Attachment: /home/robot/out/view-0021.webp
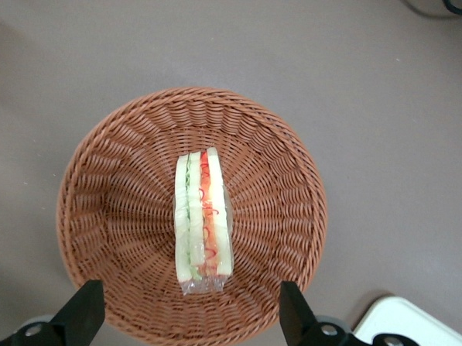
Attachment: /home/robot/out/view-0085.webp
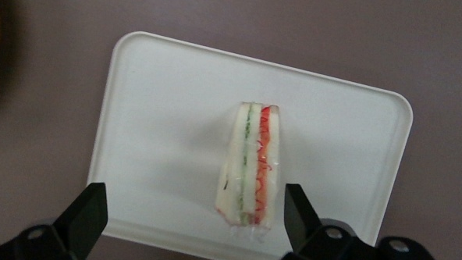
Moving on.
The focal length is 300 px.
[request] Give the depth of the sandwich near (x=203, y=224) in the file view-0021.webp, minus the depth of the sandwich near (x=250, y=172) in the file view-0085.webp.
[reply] -5.6cm
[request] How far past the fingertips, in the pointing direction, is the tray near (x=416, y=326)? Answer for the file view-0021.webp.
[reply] 22.1cm
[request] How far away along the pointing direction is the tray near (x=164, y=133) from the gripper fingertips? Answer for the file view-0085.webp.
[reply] 21.5cm
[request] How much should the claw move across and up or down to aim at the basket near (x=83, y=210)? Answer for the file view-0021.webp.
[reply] 13.5cm to the left, 0.1cm up
